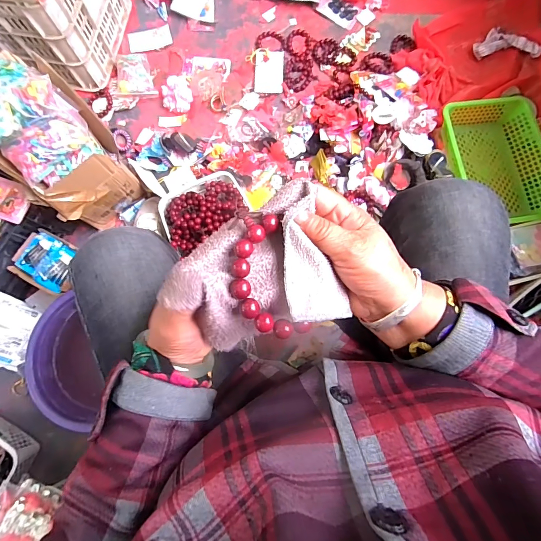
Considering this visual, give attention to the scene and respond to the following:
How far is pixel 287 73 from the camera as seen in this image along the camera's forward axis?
941 millimetres

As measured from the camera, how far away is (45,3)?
0.66m

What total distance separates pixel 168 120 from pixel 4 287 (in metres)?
0.58

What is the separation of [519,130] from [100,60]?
117.0cm

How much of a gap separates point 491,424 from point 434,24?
1.24 meters

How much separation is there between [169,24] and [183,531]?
1.23 metres

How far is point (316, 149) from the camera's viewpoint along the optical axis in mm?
884

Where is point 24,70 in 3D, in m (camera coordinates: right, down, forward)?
(-0.458, -0.374, 0.590)

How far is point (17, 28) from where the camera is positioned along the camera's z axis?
2.419 feet

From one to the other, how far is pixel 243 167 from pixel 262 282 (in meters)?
0.65

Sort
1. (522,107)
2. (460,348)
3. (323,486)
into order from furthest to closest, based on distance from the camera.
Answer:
(522,107) → (460,348) → (323,486)

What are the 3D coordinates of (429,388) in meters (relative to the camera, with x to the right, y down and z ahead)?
(0.116, 0.085, 0.254)

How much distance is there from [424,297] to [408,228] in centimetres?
17.7

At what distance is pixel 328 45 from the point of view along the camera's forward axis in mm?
968

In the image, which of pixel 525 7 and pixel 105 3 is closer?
pixel 105 3

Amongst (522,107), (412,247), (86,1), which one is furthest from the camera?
(522,107)

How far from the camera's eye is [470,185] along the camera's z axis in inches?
15.23

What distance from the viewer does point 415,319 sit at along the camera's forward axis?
0.869 ft

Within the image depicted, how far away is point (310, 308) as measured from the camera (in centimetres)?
25.4

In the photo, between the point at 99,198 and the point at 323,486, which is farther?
the point at 99,198

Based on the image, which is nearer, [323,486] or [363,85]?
[323,486]

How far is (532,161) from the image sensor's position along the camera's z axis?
0.88 metres

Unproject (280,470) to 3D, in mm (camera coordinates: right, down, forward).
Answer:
(6, 119, 210)
